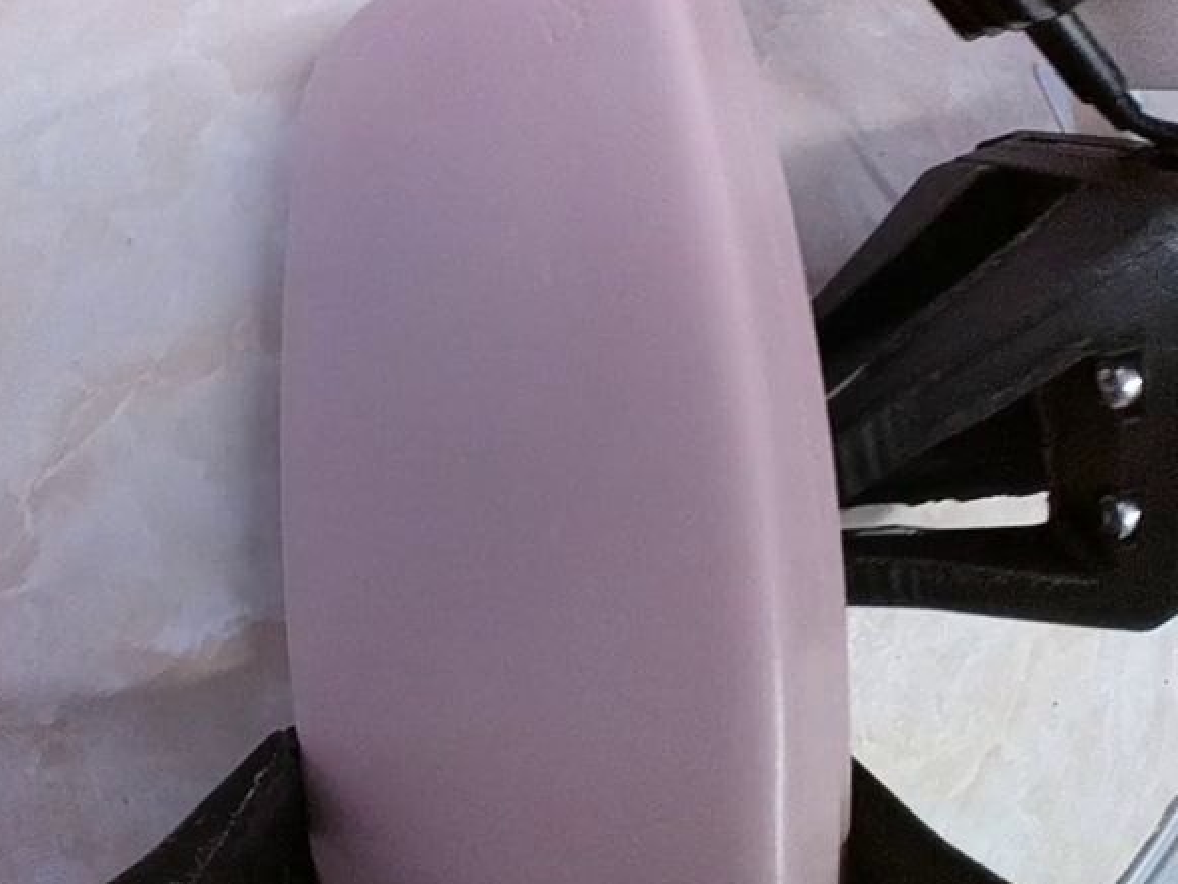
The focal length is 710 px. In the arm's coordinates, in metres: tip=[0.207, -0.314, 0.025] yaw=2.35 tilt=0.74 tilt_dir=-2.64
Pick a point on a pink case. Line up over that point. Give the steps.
Pink case: at (566, 635)
Spot straight below the gripper: (544, 768)
Offset right in the picture ≈ -0.005 m, after correcting for the viewing angle (in raw pixels, the point is right of the landing spot)
Offset up in the picture ≈ 0.022 m
Picture right, in the arm's axes = (cos(yaw), sin(yaw)) = (cos(2.35), sin(2.35)) = (-0.703, 0.711)
Picture up, in the arm's axes = (-sin(yaw), cos(yaw)) = (-0.711, -0.703)
Move = offset right · picture right + offset up · picture up = -0.005 · (-0.703, 0.711) + 0.022 · (-0.711, -0.703) = (-0.012, -0.019) m
Goal = tip + move = (0.207, -0.314) + (-0.012, -0.019) = (0.195, -0.333) m
Length of the move = √((-0.012)² + (-0.019)²) = 0.022 m
Lined up already (within 0.02 m)? 0.022 ≥ 0.02, so no
